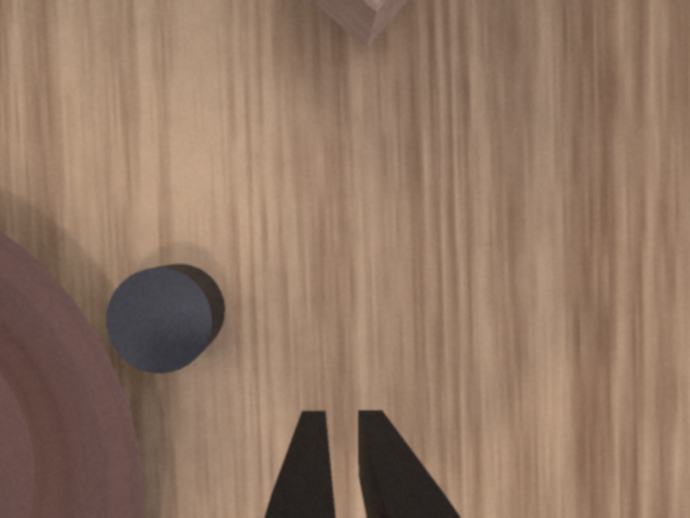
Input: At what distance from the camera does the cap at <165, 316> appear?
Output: 13.8 cm
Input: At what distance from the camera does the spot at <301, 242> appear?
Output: 16.1 cm
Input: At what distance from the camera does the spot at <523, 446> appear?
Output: 16.7 cm
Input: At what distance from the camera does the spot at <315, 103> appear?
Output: 16.0 cm
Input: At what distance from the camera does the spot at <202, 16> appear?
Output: 15.7 cm
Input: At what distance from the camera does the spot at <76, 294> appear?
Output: 15.8 cm
